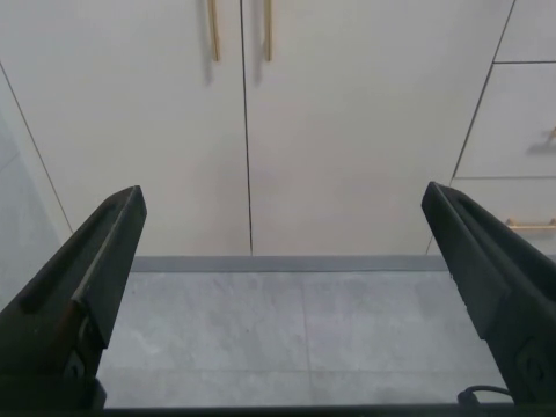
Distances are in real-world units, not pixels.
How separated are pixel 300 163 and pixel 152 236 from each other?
0.380 meters

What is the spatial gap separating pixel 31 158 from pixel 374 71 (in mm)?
652

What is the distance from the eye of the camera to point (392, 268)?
1.015 metres

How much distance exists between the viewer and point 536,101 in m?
0.687

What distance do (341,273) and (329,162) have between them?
0.372m

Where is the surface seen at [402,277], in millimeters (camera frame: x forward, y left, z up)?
(1000, -325, -181)

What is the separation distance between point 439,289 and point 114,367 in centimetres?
79.9

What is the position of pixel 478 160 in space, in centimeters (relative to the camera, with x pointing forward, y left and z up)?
(75.9, -39.6, 9.5)

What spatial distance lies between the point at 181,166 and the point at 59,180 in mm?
251

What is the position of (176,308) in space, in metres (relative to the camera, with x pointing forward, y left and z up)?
(0.901, 0.249, -0.245)

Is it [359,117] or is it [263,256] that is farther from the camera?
[263,256]

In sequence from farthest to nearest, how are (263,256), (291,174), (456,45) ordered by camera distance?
(263,256)
(291,174)
(456,45)

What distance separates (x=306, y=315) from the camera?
0.904 metres

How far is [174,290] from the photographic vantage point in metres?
0.944

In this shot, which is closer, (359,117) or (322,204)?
(359,117)

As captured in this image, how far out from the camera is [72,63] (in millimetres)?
594

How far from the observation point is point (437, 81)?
2.138 ft

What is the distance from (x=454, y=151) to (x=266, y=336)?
558 mm

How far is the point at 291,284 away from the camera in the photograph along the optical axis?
3.189 feet

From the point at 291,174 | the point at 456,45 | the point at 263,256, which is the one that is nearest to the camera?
the point at 456,45

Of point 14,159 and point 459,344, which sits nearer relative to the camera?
point 14,159

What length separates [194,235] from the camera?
0.853 metres

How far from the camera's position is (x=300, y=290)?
0.961 meters
